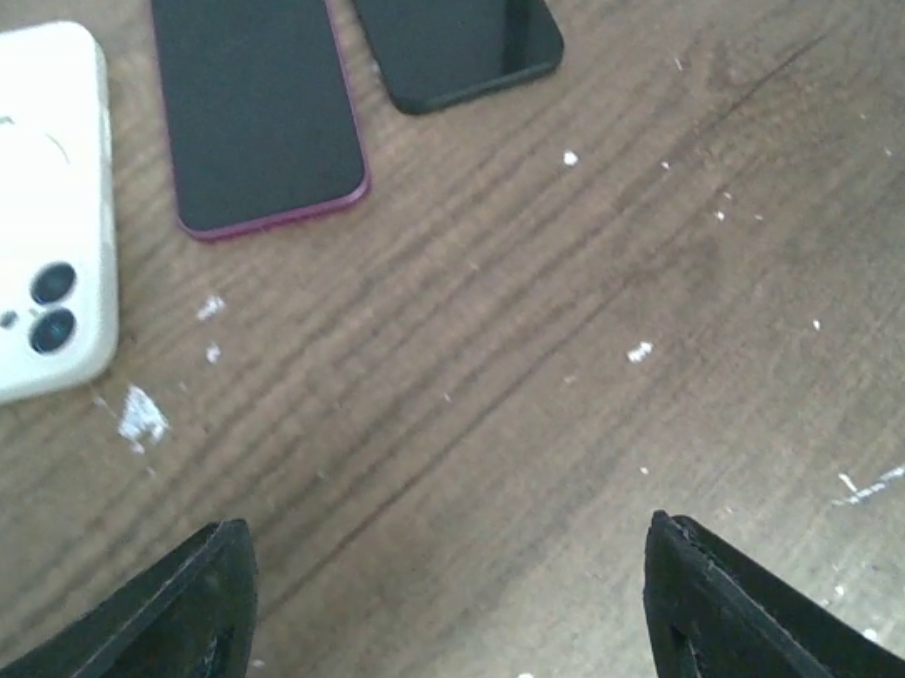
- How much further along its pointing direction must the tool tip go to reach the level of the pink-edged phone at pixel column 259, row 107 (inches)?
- 7.3 inches.
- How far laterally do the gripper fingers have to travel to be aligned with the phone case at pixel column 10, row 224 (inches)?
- 6.1 inches to the left.
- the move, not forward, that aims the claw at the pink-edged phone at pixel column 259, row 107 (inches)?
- 2.8 inches to the left, 1.6 inches up.
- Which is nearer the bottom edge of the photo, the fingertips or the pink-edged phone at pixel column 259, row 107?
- The fingertips.
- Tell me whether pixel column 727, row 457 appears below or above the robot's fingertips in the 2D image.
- Above.
